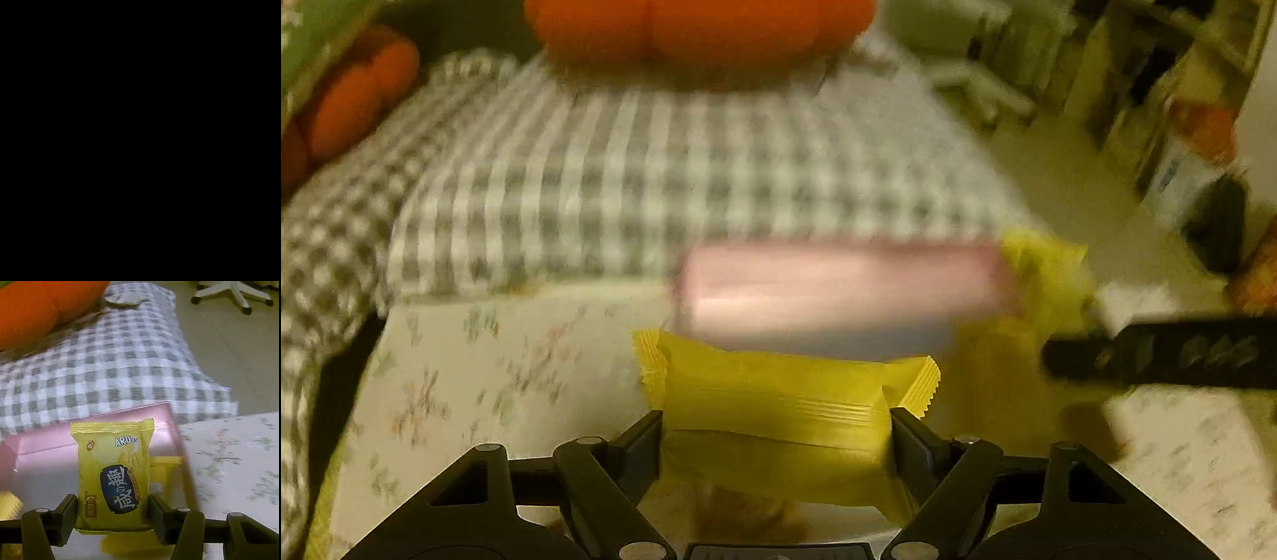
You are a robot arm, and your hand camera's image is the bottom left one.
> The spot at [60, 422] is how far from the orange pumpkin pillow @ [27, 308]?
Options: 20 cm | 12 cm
20 cm
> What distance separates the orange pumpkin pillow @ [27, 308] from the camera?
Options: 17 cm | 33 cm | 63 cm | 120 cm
33 cm
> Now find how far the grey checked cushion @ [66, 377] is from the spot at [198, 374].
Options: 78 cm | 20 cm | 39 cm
20 cm
